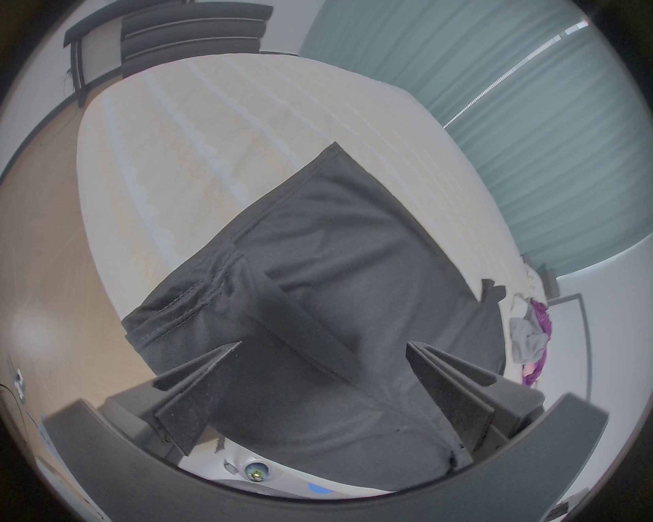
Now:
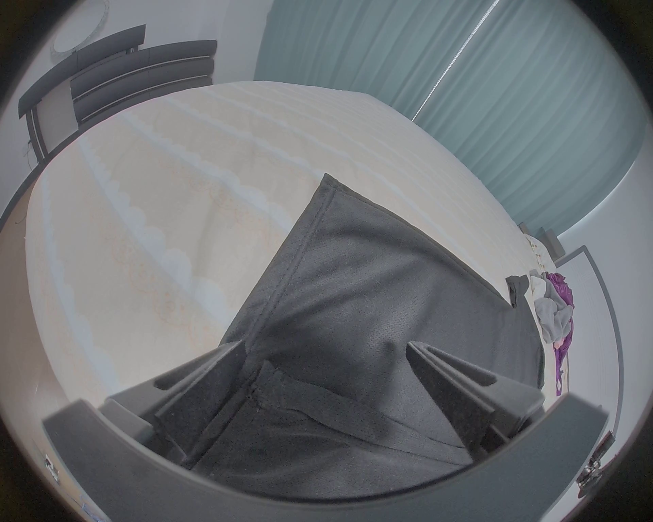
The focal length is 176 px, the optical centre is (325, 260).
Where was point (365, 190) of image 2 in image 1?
[364, 162]
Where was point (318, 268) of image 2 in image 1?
[311, 194]
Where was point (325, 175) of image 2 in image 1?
[334, 143]
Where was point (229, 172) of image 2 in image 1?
[267, 125]
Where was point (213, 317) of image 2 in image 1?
[237, 200]
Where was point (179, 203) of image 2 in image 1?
[229, 135]
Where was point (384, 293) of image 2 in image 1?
[353, 225]
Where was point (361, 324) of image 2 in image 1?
[330, 235]
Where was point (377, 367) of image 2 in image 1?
[333, 266]
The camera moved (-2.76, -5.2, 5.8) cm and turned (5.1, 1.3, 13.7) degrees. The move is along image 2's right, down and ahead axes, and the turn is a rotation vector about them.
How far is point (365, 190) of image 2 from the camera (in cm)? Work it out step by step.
In image 1: (364, 162)
Lens distortion: too large to triangulate
Depth: about 19.6 cm
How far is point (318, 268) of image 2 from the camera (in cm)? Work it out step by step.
In image 1: (311, 194)
Lens distortion: small
Without the rotation = (311, 194) rotated by (-5.1, -1.3, -13.7) degrees = (294, 216)
Shift in y = 216 - 268 = -52 px
Pixels from centre = 216 - 260 = -44 px
Depth = (focal length * move down - pixels from centre * move ahead) / shift = (176 * (-5.2) - (-44) * 5.8) / (-52) = (-915.2 - (-255.2)) / (-52) = -660 / (-52) = 12.7 cm
